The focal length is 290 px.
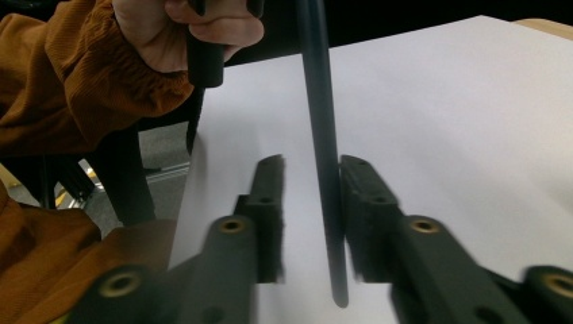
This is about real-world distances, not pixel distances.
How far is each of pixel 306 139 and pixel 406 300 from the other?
252mm

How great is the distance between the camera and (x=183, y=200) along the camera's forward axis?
268mm

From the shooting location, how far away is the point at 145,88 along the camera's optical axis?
0.241m

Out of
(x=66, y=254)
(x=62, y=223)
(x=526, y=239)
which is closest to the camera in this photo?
(x=526, y=239)

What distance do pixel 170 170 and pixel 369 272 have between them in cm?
145.8

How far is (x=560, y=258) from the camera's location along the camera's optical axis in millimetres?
173

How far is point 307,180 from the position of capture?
0.263 meters

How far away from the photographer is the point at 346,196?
0.092 m

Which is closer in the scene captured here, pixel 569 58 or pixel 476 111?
pixel 476 111

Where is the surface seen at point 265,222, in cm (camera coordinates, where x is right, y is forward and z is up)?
(-0.5, 8.0, -1.7)

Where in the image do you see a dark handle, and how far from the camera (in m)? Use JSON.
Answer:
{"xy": [320, 127], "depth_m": 0.087}

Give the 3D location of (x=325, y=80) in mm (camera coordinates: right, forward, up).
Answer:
(11, 82, 23)

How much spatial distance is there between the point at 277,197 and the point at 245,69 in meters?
0.451

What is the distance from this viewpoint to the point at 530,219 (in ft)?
0.642

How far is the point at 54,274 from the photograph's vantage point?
260 mm

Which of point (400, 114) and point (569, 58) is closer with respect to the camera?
point (400, 114)

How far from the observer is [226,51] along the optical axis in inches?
7.71

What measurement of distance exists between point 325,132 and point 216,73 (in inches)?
5.39
